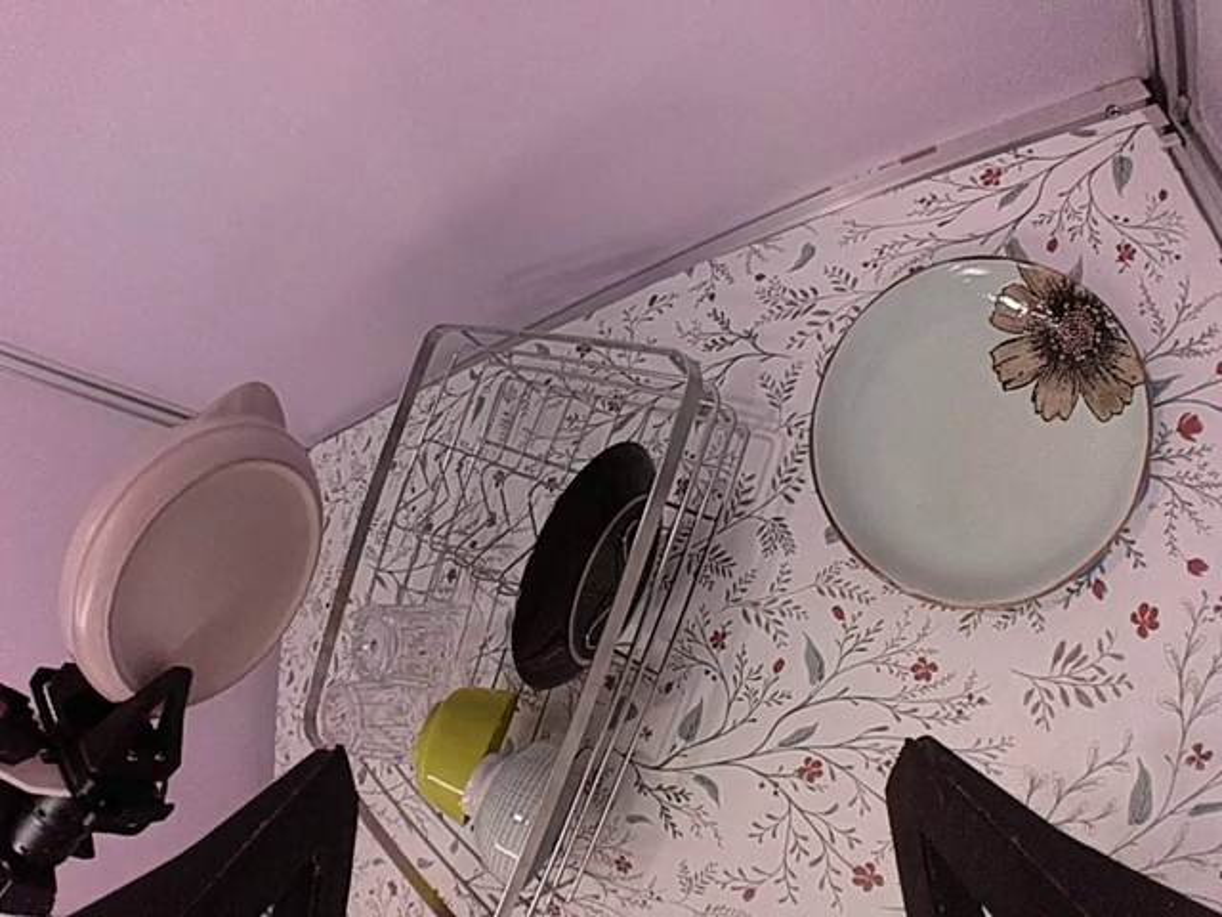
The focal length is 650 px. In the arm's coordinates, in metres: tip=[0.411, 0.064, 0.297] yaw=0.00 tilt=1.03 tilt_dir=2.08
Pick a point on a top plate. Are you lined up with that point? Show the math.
Top plate: at (982, 425)
Going straight down, the gripper lands at: (962, 708)
Gap right in the image ≈ 0.040 m
Gap up in the image ≈ 0.148 m
Image right, in the arm's axes = (cos(yaw), sin(yaw)) = (cos(0.00), sin(0.00)) = (1.000, 0.000)
Image up, in the arm's axes = (-sin(yaw), cos(yaw)) = (0.000, 1.000)
Move = gap right × image right + gap up × image up = 0.040 × (1.000, 0.000) + 0.148 × (0.000, 1.000) = (0.040, 0.148) m
New position = tip + move = (0.411, 0.064) + (0.040, 0.148) = (0.451, 0.212) m
Length of the move = √(0.040² + 0.148²) = 0.153 m
Lined up (within 0.02 m)? 0.153 ≥ 0.02, so no
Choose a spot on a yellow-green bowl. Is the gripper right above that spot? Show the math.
Yellow-green bowl: at (464, 730)
Going straight down, the gripper lands at: (962, 708)
Gap right in the image ≈ -0.301 m
Gap up in the image ≈ 0.002 m
Image right, in the arm's axes = (cos(yaw), sin(yaw)) = (cos(0.00), sin(0.00)) = (1.000, 0.000)
Image up, in the arm's axes = (-sin(yaw), cos(yaw)) = (0.000, 1.000)
Move = gap right × image right + gap up × image up = -0.301 × (1.000, 0.000) + 0.002 × (0.000, 1.000) = (-0.301, 0.002) m
New position = tip + move = (0.411, 0.064) + (-0.301, 0.002) = (0.110, 0.066) m
Length of the move = √((-0.301)² + 0.002²) = 0.301 m
Lined up (within 0.02 m)? 0.301 ≥ 0.02, so no
